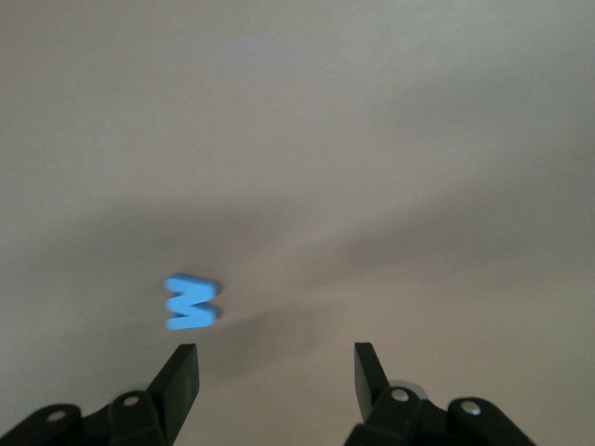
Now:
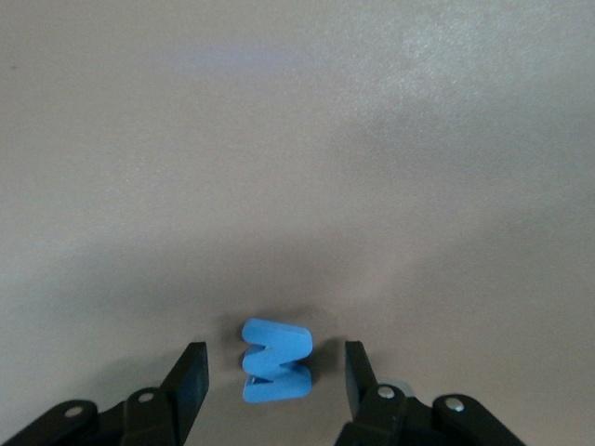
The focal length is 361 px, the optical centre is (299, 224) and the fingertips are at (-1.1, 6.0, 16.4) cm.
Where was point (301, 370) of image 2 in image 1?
[207, 308]
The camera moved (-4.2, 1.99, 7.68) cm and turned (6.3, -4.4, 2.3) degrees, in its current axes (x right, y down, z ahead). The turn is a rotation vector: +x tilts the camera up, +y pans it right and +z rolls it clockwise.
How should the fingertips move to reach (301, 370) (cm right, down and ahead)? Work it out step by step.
Match in image 1: (207, 308)
Lens distortion: small
Corrected for the turn = (207, 308) rotated by (-6.3, 4.4, -2.3) degrees = (238, 353)
Disparity in x = 238 − 301 = -63 px
Pixels from centre = 238 − 299 = -61 px
Depth = (focal length × move right − pixels from centre × move ahead) / disparity = (361 × (-4.2) − (-61) × 7.68) / (-63) = (-1516.2 − (-468.48)) / (-63) = -1047.72 / (-63) = 16.6 cm
Right of the camera = (x − centre x) × depth / focal length = (301 − 299) × 16.6 / 361 = 0.1 cm
Down from the camera = (y − centre y) × depth / focal length = (370 − 224) × 16.6 / 361 = 6.7 cm
Offset = (right, down, depth) − fingertips = (0.1, 6.7, 16.6) − (-1.1, 6.0, 16.4) = (1.2, 0.7, 0.2) cm
Would closing now pinch that exact spot? yes
